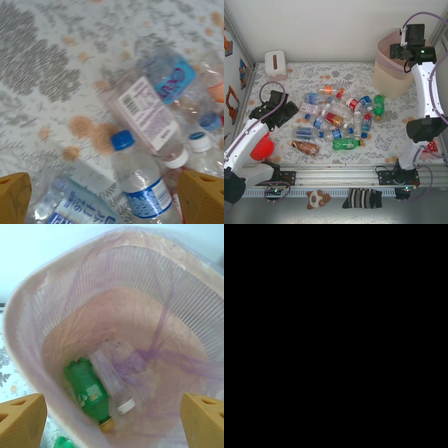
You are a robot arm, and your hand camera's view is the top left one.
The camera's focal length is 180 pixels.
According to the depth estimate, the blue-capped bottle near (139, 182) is 23 centimetres from the camera.
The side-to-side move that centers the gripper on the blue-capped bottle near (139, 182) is 5 centimetres right.
